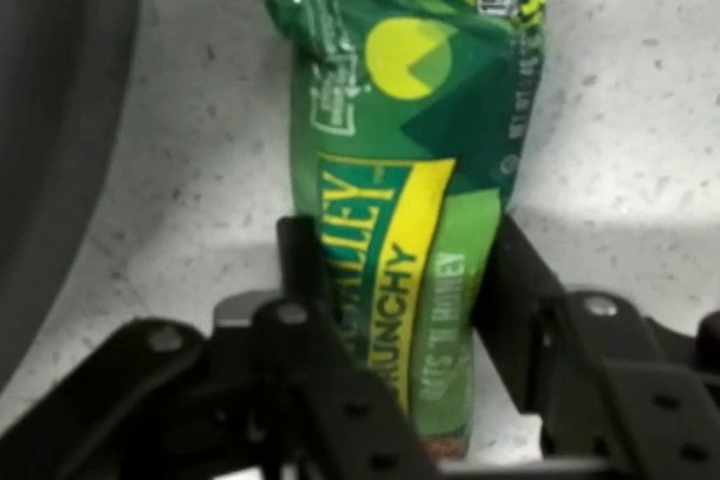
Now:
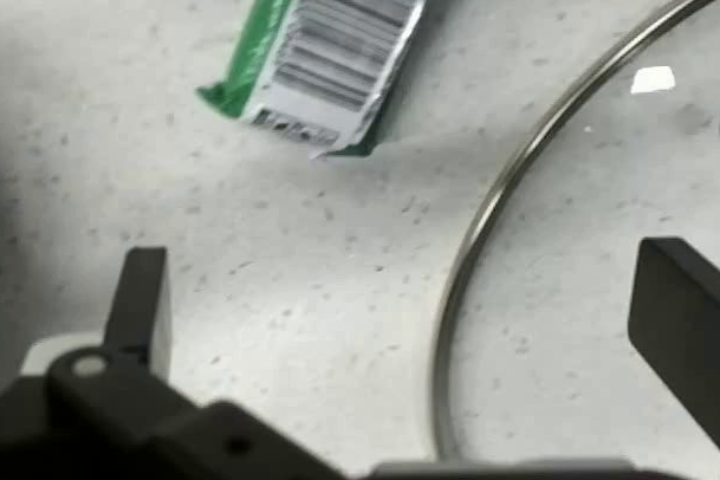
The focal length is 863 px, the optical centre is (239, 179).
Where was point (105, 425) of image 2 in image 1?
on the gripper
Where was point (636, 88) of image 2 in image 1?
out of view
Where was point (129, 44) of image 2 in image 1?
out of view
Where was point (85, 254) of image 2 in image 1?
out of view
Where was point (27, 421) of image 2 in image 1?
on the gripper
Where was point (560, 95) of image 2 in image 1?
out of view
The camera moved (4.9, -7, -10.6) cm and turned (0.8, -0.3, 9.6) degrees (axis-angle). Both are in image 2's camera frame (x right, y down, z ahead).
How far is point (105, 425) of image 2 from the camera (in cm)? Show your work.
Match in image 1: it moves with the camera, so can't triangulate
Estimated depth ≈ 10.1 cm
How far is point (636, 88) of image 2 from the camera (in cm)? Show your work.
Match in image 1: out of view, so can't triangulate
Estimated depth ≈ 25.3 cm
